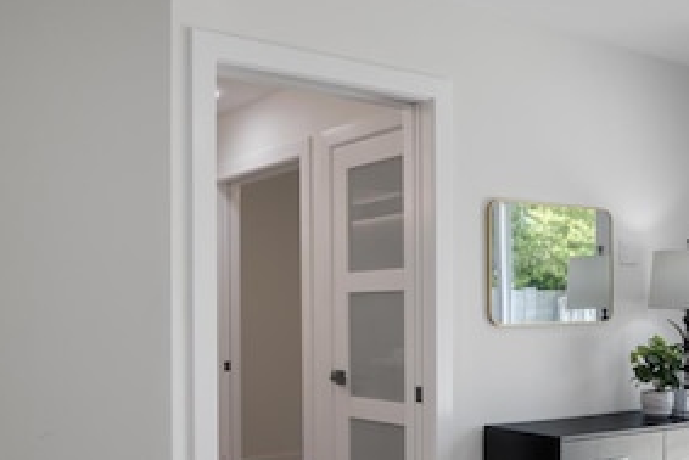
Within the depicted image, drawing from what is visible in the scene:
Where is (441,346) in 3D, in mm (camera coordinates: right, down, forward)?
(393, 472, 3383)

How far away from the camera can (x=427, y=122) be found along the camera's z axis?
3484 millimetres

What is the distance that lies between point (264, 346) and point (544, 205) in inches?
139

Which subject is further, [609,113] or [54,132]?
[609,113]

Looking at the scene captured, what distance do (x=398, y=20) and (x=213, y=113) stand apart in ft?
2.94

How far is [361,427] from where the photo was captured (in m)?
3.93

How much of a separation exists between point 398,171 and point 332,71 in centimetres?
77

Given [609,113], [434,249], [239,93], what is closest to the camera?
[434,249]

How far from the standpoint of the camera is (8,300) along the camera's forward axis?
2765mm

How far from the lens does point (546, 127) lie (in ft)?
12.6

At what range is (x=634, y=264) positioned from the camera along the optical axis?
4079mm

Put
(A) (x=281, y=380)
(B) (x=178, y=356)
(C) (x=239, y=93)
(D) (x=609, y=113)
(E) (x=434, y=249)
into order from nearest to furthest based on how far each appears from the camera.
(B) (x=178, y=356), (E) (x=434, y=249), (D) (x=609, y=113), (C) (x=239, y=93), (A) (x=281, y=380)

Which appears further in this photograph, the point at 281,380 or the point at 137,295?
the point at 281,380

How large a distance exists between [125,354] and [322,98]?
200cm

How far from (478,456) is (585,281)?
976 mm

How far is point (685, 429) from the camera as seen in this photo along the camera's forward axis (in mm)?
3527

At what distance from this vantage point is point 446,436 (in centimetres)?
336

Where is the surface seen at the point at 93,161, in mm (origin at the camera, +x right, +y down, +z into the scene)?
(-792, -207, 2787)

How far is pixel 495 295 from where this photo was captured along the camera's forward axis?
140 inches

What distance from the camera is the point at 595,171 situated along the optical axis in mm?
3984

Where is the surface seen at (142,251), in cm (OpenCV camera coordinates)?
(-64, 8, 273)

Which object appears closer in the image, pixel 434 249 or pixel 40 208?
pixel 40 208

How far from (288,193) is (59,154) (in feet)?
14.0
